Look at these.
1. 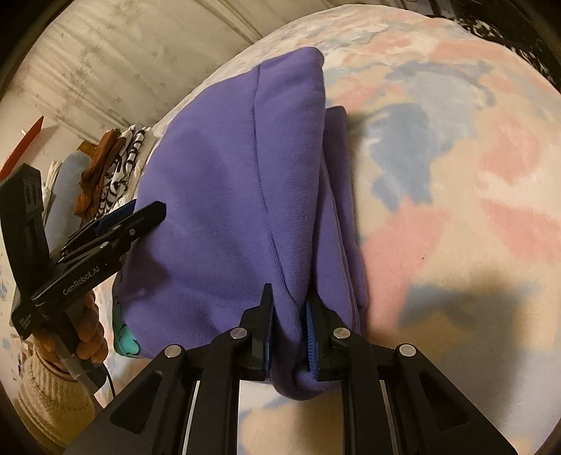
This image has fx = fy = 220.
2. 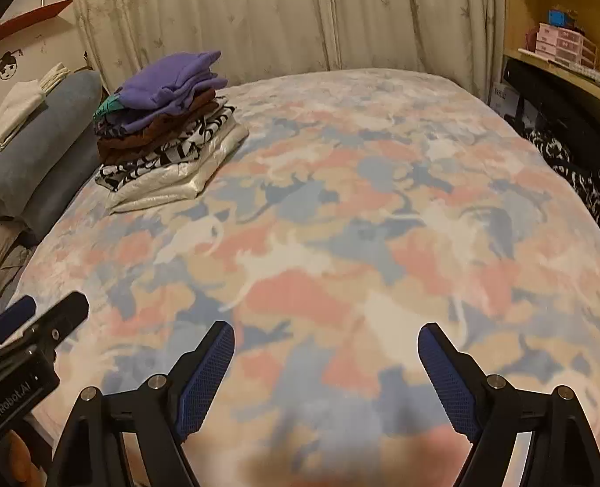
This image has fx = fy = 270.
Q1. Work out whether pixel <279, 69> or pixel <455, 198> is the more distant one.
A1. Pixel <279, 69>.

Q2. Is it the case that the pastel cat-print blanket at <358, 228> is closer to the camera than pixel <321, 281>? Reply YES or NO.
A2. NO.

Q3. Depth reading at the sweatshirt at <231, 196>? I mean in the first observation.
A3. Around 13.5 cm.

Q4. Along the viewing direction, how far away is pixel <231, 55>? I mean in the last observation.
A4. Around 127.6 cm.

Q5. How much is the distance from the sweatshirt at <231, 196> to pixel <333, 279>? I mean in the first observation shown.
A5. Around 8.2 cm.

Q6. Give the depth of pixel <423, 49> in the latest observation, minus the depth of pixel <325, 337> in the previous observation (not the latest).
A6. 103.1 cm.

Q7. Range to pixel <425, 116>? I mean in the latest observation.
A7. Around 59.9 cm.

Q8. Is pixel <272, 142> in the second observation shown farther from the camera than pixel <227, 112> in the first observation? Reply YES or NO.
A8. YES.

